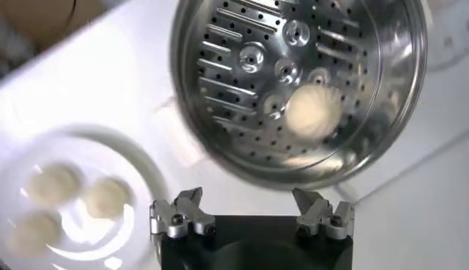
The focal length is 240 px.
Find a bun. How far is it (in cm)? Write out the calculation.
Pixel: (314, 112)
Edges: (305, 140), (320, 85)
Size in pixels = sqrt((320 - 305)**2 + (140 - 85)**2) = 57 px
True size ~ 7.7 cm
Depth = focal length * true size / size in pixels = 240 * 7.7 / 57 = 32.4 cm
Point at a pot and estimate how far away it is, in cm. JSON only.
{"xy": [220, 95], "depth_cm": 34.0}
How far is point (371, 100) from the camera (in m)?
0.351
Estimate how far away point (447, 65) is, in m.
0.513
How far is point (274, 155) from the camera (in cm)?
36.1
